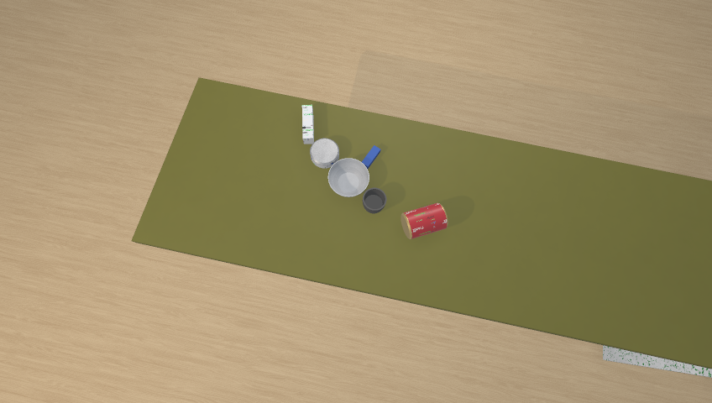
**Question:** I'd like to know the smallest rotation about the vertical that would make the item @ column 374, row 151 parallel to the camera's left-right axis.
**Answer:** 56°

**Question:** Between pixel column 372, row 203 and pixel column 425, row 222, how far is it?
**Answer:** 0.17 m

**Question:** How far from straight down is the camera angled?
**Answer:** 18°

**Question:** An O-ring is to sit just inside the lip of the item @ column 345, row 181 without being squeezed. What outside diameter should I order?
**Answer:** 0.11 m

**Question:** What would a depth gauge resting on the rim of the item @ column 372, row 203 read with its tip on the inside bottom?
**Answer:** 0.04 m

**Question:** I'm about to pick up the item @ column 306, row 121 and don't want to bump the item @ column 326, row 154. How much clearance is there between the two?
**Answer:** 0.01 m

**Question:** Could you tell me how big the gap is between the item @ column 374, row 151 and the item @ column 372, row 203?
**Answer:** 0.08 m

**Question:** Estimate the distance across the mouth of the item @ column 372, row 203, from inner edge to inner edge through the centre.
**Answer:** 0.06 m

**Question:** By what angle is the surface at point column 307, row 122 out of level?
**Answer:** 1°

